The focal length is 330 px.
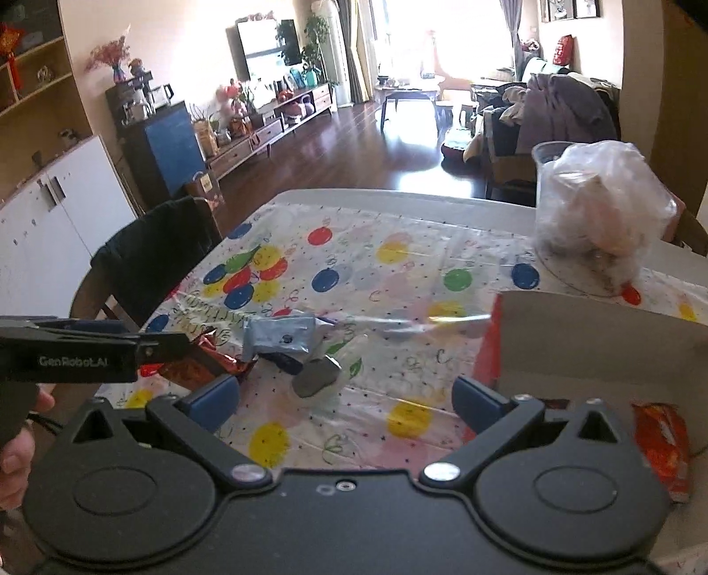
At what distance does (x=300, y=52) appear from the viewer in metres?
3.352

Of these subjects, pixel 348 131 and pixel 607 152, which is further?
pixel 348 131

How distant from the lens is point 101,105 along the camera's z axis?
1481mm

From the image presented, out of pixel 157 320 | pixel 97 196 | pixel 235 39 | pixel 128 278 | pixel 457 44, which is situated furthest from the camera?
pixel 457 44

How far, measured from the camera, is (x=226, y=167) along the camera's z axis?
2.418m

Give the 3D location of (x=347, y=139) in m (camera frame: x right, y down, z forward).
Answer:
(-0.001, -1.712, 3.181)

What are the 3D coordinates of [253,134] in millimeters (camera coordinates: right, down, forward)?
(-849, -1512, 2622)

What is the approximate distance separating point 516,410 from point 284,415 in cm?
27.9

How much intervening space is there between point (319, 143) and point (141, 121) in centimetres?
199.3

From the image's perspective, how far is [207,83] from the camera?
231.4 centimetres

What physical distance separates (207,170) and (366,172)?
4.108ft

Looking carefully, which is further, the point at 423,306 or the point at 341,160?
the point at 341,160

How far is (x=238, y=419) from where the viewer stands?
1.050 feet

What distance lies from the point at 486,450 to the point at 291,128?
3704mm

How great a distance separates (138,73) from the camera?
155.3 cm

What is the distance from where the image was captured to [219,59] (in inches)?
91.56

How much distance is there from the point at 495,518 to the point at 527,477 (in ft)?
0.045

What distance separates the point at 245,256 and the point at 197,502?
0.513m

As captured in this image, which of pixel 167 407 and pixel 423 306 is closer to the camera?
pixel 167 407

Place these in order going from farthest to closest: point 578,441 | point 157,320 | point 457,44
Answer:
point 457,44 > point 157,320 > point 578,441

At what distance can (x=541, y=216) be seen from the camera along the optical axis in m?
0.405

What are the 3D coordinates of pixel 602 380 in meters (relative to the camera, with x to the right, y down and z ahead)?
(0.277, 0.086, 0.273)

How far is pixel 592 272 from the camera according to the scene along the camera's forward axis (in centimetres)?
37.6
